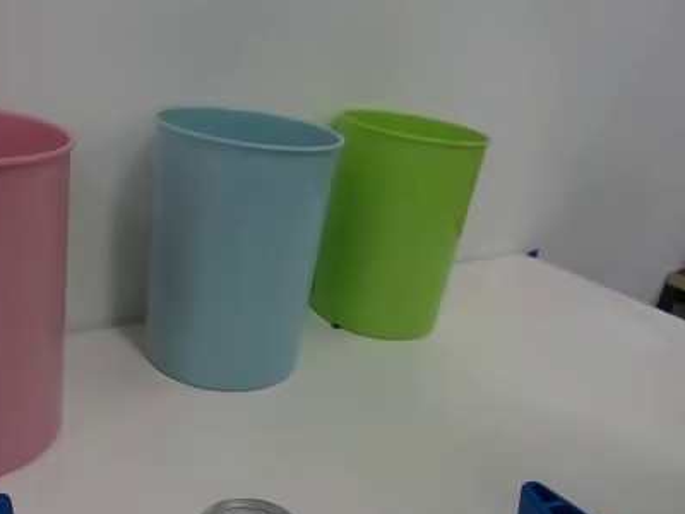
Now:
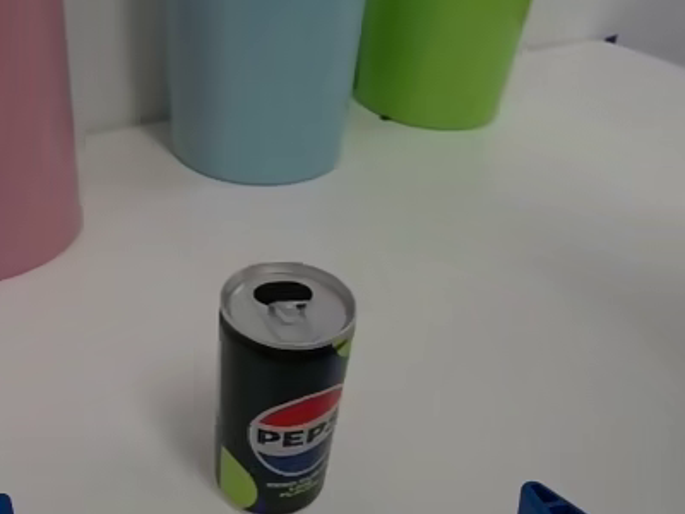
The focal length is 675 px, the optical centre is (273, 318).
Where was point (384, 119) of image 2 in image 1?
[335, 327]
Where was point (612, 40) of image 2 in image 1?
[533, 254]
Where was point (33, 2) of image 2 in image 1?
[45, 254]
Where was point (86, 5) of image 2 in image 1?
[80, 230]
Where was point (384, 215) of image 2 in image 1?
[334, 422]
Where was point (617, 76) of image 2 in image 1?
[538, 289]
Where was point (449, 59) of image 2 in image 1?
[391, 281]
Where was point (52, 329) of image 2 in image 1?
out of view
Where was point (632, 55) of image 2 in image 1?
[551, 270]
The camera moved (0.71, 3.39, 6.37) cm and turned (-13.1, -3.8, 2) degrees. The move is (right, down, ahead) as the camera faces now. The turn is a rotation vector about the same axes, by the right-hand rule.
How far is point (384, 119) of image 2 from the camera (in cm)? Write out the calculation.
In image 1: (335, 327)
Lens distortion: small
With the camera's turn undone = (335, 327) rotated by (13.1, 3.8, -2) degrees = (380, 167)
Disparity in y = 167 − 119 = 48 px
Pixels from centre = 167 − 318 = -151 px
Depth = (focal length × move down − pixels from centre × move ahead) / disparity = (675 × 3.39 − (-151) × 6.37) / 48 = (2288.25 − (-961.87)) / 48 = 3250.12 / 48 = 67.7 cm
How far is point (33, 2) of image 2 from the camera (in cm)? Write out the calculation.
In image 1: (45, 254)
Lens distortion: small
With the camera's turn undone = (45, 254) rotated by (13.1, 3.8, -2) degrees = (80, 103)
Disparity in y = 103 − 2 = 101 px
Pixels from centre = 103 − 318 = -215 px
Depth = (focal length × move down − pixels from centre × move ahead) / disparity = (675 × 3.39 − (-215) × 6.37) / 101 = (2288.25 − (-1369.55)) / 101 = 3657.8 / 101 = 36.2 cm
